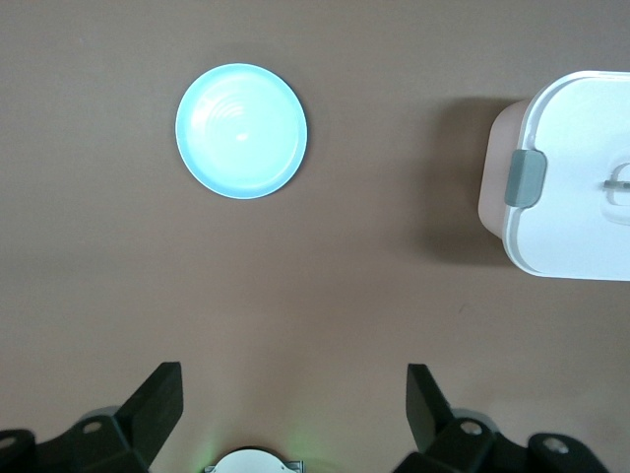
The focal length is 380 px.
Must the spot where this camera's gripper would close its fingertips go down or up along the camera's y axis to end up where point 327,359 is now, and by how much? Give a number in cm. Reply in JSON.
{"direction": "down", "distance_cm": 14.3}

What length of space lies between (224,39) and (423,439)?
549 mm

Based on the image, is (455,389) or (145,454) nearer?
(145,454)

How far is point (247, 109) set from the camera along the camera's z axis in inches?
21.35

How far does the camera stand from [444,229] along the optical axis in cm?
60.4

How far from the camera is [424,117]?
557mm

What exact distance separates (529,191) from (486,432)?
0.397 metres

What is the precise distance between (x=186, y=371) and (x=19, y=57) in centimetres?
52.9

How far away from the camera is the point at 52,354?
64.3 centimetres

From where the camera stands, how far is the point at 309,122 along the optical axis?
55.4cm

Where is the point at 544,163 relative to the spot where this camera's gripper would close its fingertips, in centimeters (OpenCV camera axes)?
(26.5, -14.9, 26.0)

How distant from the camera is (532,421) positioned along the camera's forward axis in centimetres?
71.2

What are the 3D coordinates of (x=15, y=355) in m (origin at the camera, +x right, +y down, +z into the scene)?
(-0.513, 0.194, 0.641)

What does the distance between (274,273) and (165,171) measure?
226 millimetres

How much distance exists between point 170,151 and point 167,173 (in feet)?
0.111

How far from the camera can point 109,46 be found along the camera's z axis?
1.703 feet

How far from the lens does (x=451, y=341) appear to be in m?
0.660

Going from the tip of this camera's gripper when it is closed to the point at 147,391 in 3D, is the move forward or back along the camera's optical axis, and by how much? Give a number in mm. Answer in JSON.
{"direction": "back", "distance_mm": 39}

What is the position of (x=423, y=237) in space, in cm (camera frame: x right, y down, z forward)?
(16.8, -0.4, 60.8)

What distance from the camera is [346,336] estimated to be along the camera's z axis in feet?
2.136

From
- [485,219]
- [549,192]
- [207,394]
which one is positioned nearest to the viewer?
[549,192]

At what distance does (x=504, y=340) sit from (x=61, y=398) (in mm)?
786

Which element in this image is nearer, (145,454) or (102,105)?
(145,454)

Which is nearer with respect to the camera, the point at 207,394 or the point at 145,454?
the point at 145,454

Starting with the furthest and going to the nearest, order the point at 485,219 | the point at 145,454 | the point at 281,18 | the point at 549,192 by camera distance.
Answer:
the point at 485,219
the point at 281,18
the point at 549,192
the point at 145,454

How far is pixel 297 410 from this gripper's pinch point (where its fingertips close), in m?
0.579

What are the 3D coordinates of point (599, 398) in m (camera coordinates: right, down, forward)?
(0.524, 0.293, 0.703)
